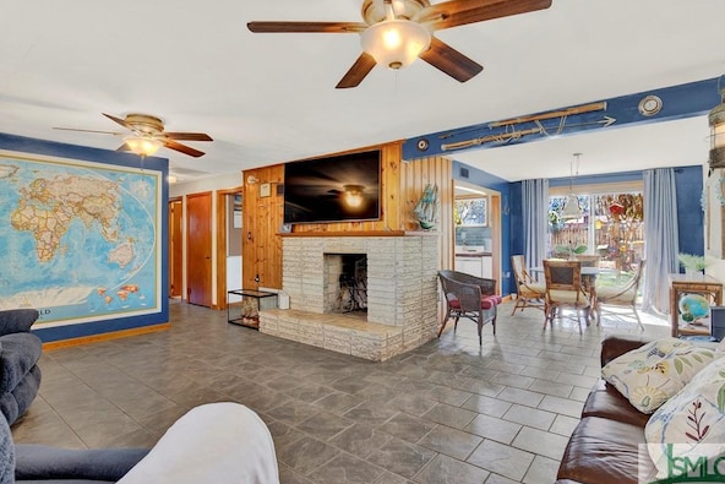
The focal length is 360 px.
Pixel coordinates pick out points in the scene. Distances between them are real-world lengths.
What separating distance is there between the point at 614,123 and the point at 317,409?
3.23 m

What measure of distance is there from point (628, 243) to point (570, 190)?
1368 millimetres

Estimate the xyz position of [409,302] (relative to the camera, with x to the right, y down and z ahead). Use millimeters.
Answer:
(539, 676, 4013)

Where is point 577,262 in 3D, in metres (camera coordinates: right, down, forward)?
(2.77, 0.27, 4.50)

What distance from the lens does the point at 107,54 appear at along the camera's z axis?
7.28 ft

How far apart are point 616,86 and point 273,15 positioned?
2.49m

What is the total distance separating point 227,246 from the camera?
6.54 meters

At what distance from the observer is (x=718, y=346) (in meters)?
1.80

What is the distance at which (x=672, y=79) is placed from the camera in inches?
96.5

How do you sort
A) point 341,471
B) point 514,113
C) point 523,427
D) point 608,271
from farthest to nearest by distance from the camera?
point 608,271
point 514,113
point 523,427
point 341,471

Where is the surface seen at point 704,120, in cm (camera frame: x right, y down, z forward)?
(327, -116, 327)

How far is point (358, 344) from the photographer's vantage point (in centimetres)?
378

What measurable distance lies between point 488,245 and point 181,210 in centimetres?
635

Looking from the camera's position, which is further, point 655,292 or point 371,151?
point 655,292

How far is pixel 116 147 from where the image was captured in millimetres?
4505

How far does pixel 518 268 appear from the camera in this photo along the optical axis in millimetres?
5913

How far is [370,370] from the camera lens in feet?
11.1

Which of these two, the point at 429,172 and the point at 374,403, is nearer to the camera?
the point at 374,403

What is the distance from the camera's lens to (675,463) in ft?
3.81

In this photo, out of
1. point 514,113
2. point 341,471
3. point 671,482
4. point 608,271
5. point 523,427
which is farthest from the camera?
point 608,271

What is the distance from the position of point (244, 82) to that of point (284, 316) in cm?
288

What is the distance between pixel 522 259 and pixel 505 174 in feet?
5.08
